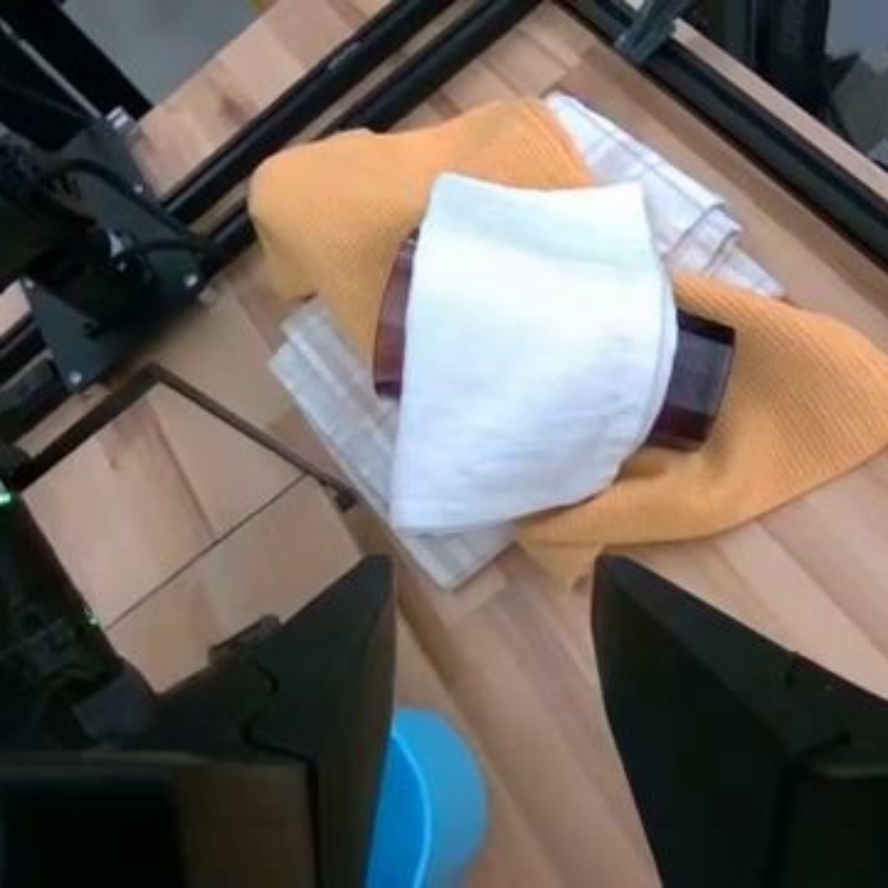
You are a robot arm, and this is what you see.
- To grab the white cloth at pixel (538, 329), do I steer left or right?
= right
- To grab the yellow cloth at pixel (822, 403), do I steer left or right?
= right
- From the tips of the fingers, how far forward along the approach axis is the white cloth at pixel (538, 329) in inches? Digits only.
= 10.1
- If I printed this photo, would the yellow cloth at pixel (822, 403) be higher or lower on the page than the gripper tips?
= higher
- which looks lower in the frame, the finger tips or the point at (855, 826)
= the point at (855, 826)
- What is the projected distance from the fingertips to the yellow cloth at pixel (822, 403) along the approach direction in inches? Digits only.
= 10.7
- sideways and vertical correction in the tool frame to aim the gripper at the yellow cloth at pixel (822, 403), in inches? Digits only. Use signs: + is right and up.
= 7.0, -2.3
